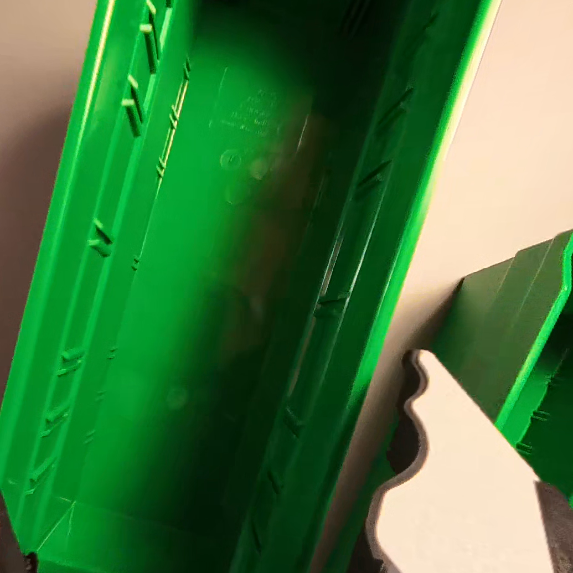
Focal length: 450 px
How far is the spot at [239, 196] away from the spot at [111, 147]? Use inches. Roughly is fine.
3 in.
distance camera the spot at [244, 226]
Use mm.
225 mm.
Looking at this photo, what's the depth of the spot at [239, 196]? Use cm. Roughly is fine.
23 cm.
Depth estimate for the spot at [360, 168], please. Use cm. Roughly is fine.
20 cm.
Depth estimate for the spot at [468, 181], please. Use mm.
324 mm.
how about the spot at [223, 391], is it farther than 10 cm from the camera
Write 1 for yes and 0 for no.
1
